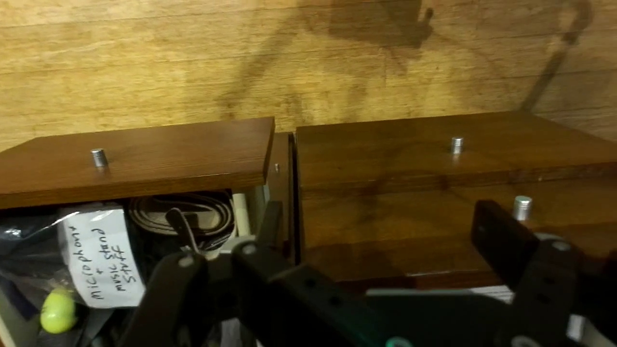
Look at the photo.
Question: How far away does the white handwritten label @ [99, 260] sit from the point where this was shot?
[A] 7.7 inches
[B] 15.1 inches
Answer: [B]

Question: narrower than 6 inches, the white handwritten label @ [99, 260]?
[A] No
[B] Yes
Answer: [B]

